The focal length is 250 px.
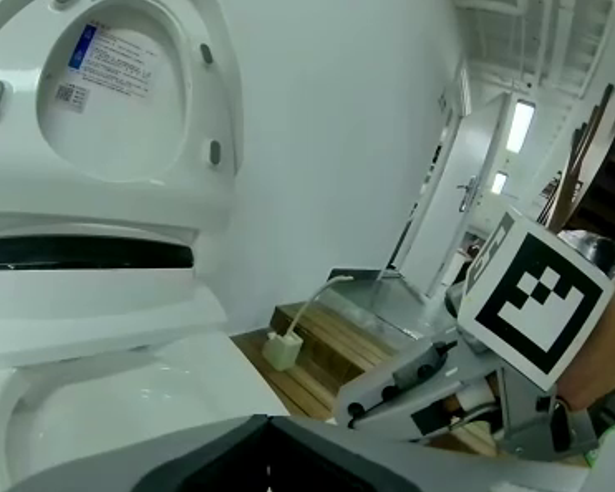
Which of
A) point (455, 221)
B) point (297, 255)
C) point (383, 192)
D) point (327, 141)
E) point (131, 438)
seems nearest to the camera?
point (131, 438)

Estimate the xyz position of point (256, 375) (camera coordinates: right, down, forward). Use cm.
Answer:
(-7.2, 19.1, 32.9)

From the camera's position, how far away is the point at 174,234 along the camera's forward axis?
0.36 m

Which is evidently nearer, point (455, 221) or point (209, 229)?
point (209, 229)

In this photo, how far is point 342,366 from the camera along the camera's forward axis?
0.87m

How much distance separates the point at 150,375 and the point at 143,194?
29.5cm

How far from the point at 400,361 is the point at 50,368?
0.42m

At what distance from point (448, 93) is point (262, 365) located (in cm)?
228.5

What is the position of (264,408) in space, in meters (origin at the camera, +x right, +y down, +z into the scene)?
(-0.051, 0.213, 0.280)

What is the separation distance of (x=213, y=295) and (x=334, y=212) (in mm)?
818

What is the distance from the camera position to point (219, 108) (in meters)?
0.38

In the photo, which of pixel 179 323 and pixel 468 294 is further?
pixel 179 323

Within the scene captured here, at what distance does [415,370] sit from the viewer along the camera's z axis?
0.543 ft

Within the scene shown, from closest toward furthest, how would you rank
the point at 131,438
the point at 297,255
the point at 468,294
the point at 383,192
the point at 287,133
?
the point at 468,294, the point at 131,438, the point at 287,133, the point at 297,255, the point at 383,192

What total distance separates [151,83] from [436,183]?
2.92m

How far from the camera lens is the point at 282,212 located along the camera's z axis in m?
0.88

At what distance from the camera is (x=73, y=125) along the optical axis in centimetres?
25.1

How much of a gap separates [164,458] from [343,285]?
146.9cm

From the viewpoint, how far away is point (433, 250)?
2.49m

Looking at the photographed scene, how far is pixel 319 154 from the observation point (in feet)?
3.03

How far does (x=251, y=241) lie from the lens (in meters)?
0.81

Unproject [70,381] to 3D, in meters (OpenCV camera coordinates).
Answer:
(-0.350, 0.190, 0.232)
